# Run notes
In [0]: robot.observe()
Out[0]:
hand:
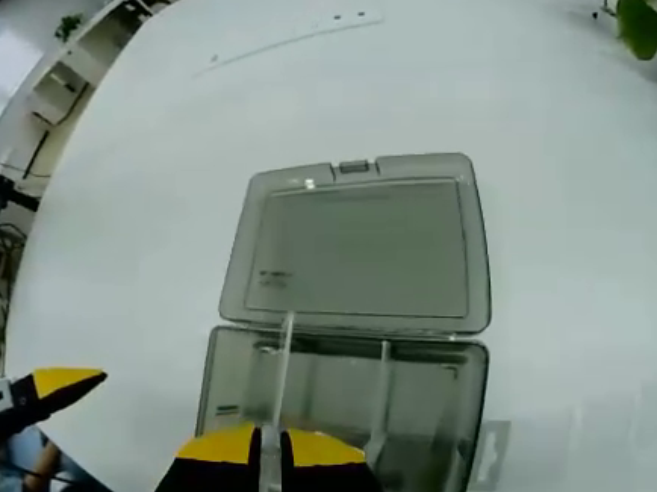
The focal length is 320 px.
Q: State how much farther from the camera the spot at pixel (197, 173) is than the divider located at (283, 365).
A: 4.5 in
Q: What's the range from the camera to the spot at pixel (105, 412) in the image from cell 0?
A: 9.4 in
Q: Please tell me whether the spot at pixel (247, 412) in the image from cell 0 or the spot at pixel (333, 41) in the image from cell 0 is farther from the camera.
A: The spot at pixel (333, 41) in the image from cell 0
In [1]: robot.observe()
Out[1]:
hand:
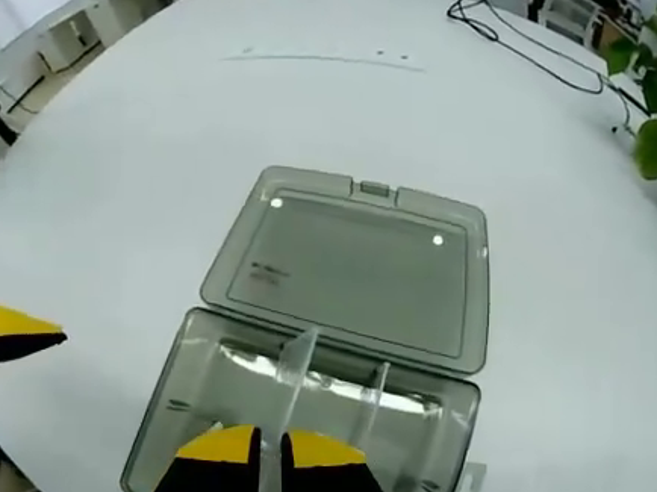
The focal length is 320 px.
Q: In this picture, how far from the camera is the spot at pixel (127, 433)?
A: 6.2 in
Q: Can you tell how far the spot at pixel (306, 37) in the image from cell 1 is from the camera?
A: 17.1 in
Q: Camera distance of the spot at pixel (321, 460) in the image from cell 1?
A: 3.1 in
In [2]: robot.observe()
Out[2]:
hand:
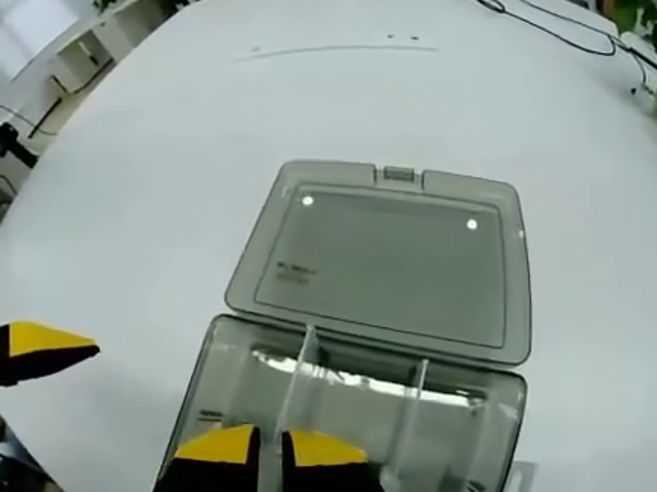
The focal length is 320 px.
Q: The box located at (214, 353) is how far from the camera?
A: 5.9 in
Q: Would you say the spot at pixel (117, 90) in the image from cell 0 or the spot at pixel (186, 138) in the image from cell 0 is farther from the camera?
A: The spot at pixel (117, 90) in the image from cell 0
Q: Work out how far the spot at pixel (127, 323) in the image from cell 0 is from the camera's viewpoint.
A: 10.6 in
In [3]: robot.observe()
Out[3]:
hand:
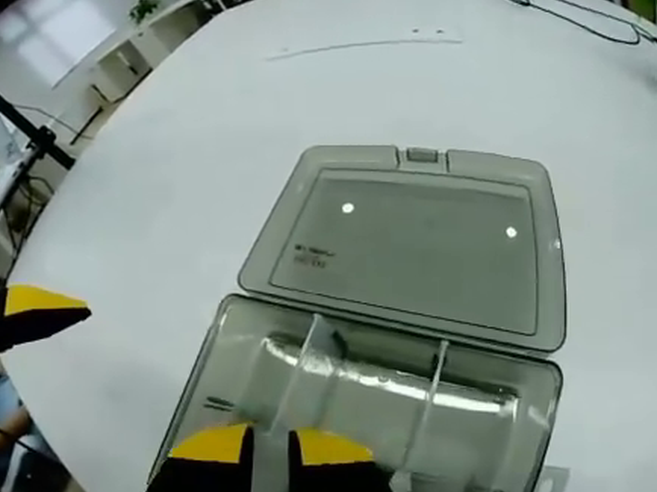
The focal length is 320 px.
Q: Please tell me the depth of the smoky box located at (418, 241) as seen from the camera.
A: 6.6 in
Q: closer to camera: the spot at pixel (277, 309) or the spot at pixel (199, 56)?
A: The spot at pixel (277, 309)
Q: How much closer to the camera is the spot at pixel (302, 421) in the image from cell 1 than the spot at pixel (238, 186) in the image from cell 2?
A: 3.8 in
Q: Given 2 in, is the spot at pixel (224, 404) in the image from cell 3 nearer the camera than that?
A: No
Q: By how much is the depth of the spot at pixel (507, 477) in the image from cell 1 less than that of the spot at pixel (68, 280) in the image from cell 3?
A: 6.0 in
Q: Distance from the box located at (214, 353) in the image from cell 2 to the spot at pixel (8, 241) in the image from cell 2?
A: 20.4 in
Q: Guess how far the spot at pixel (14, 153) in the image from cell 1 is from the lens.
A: 14.6 in
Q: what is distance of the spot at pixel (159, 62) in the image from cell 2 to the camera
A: 20.0 in
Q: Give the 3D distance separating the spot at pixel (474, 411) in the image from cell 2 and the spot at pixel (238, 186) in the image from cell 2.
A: 9.5 in
